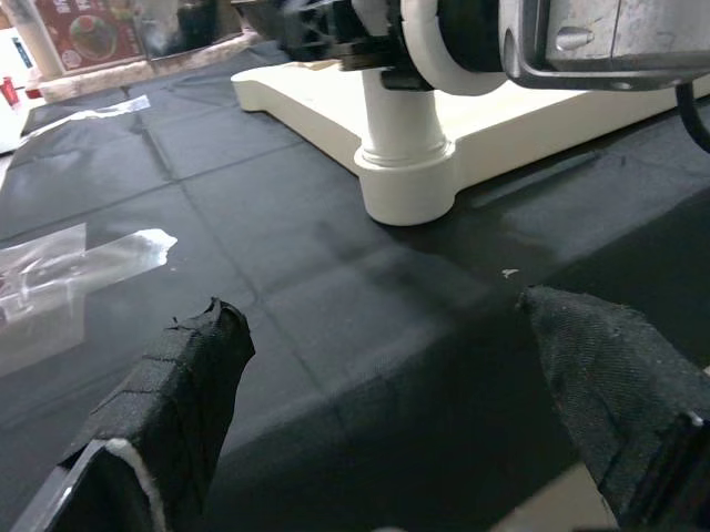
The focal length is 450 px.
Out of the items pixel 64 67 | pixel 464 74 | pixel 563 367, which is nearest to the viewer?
pixel 563 367

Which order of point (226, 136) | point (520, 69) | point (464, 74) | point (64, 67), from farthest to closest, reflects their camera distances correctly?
point (64, 67)
point (226, 136)
point (464, 74)
point (520, 69)

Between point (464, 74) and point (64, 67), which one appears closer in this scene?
point (464, 74)

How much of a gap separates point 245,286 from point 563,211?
0.564 ft

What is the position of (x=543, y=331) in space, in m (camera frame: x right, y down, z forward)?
(0.040, 0.013, 0.097)

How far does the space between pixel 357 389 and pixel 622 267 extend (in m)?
0.14

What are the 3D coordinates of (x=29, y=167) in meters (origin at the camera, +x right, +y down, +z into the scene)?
(-0.343, -0.110, 0.470)

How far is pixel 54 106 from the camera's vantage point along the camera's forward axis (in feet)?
2.40

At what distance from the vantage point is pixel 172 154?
0.43 metres

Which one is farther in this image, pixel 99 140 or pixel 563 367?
pixel 99 140

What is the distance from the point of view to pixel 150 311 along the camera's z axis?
8.89 inches

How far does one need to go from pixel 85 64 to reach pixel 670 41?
125.9cm

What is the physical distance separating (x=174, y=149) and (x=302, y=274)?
28.1 cm

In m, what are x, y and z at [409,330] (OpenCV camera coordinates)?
(0.022, 0.025, 0.188)

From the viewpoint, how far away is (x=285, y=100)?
0.41 m

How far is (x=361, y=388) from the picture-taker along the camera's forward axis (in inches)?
6.65

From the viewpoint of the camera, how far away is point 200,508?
0.08m

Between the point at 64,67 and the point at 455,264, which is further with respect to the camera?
the point at 64,67

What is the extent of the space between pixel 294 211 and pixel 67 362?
0.15 metres

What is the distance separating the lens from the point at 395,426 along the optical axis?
16.9 centimetres

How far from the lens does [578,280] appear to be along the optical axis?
0.656 feet

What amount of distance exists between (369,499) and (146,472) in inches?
5.08

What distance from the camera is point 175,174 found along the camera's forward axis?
383mm
